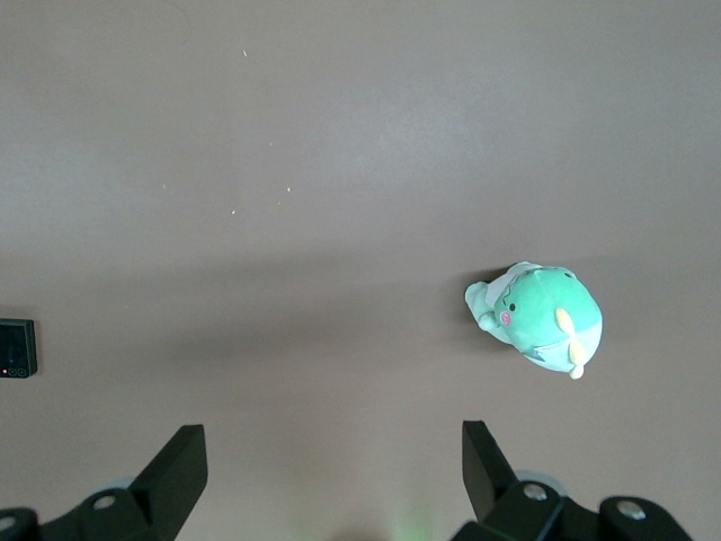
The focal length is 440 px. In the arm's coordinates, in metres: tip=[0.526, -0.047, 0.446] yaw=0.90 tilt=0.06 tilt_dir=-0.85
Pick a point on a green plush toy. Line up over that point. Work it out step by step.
Green plush toy: at (536, 309)
Going straight down, the gripper lands at: (355, 260)
Gap right in the image: about 0.185 m
Gap up in the image: about -0.028 m
Image right, in the arm's axes = (cos(yaw), sin(yaw)) = (cos(0.90), sin(0.90)) = (0.622, 0.783)
Image up, in the arm's axes = (-sin(yaw), cos(yaw)) = (-0.783, 0.622)
Move = gap right * image right + gap up * image up = 0.185 * (0.622, 0.783) + (-0.028) * (-0.783, 0.622) = (0.137, 0.127) m
Target = tip + move = (0.526, -0.047) + (0.137, 0.127) = (0.663, 0.080) m
Length of the move = sqrt(0.137^2 + 0.127^2) = 0.187 m
Already lined up (within 0.02 m)? 0.187 >= 0.02, so no
